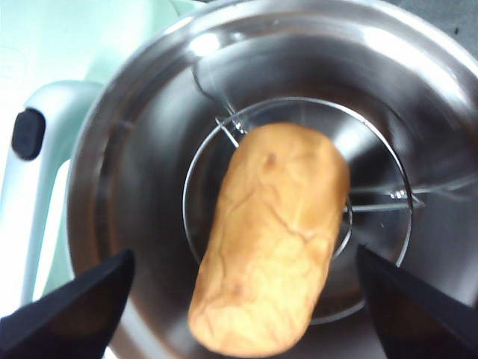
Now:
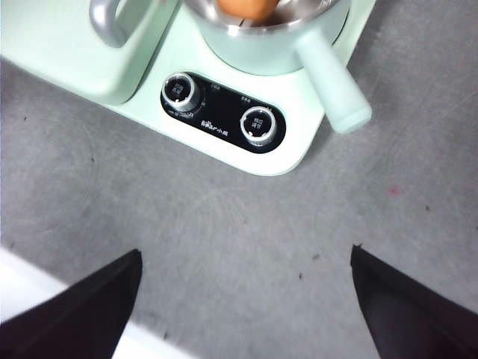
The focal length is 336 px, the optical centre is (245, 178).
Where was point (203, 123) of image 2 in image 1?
out of view
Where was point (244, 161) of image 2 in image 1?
out of view
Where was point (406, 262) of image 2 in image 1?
out of view
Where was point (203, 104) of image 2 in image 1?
out of view
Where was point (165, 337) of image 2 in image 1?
out of view
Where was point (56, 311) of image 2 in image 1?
on the gripper
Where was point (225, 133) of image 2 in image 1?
out of view
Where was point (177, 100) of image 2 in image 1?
out of view
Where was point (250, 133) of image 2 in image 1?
out of view
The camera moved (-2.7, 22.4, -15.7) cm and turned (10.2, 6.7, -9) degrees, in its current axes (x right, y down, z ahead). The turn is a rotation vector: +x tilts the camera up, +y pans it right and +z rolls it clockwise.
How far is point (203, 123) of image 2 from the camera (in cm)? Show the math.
Match in image 1: out of view, so can't triangulate
Depth ≈ 33.9 cm
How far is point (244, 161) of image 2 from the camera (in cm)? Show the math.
Match in image 1: out of view, so can't triangulate
Depth ≈ 33.1 cm
